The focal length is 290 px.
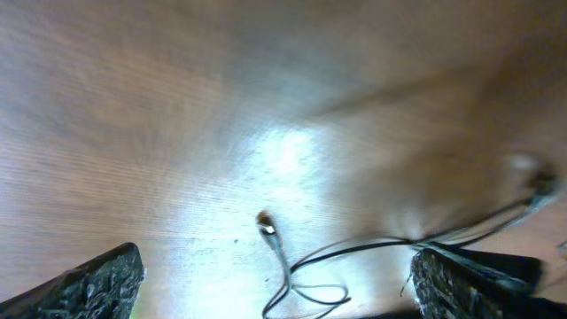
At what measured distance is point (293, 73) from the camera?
10.5cm

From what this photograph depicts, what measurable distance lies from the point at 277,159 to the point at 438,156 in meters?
0.100

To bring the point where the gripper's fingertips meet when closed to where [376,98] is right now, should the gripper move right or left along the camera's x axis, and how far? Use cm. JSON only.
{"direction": "right", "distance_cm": 4.1}

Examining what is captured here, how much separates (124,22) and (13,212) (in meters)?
0.099

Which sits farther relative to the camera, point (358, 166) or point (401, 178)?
point (401, 178)

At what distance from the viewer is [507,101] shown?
14.9 centimetres

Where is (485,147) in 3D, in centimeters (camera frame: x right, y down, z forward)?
(12.4, -0.8, 17.6)

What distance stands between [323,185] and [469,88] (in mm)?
86

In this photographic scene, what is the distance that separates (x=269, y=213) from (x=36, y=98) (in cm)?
11.7

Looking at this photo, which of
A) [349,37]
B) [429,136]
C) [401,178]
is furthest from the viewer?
[401,178]

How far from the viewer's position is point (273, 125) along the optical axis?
0.396 feet

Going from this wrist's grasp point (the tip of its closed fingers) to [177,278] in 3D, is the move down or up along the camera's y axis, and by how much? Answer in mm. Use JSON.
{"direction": "down", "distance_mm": 49}

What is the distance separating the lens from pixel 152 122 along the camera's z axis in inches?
4.14

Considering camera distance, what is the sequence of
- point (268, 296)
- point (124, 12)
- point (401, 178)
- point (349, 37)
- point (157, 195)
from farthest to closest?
point (268, 296) > point (401, 178) > point (157, 195) > point (349, 37) > point (124, 12)

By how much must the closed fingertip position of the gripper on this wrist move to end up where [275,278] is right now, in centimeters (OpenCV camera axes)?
(-0.6, 6.7, 14.7)

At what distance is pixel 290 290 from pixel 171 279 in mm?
120

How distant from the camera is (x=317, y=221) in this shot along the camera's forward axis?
0.622 feet

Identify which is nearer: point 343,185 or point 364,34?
point 364,34

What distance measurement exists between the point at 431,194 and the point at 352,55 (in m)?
0.141

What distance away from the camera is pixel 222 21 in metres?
0.086

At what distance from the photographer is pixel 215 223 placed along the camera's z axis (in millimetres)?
162

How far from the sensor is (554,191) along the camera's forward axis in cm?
26.4

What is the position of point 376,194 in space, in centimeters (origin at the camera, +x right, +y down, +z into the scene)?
(5.9, 2.2, 18.4)

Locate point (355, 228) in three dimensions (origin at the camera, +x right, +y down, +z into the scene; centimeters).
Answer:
(5.3, 5.0, 21.2)

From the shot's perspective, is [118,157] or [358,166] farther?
[358,166]

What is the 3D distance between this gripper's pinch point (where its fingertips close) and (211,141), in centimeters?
5.5

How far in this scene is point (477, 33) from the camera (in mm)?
113
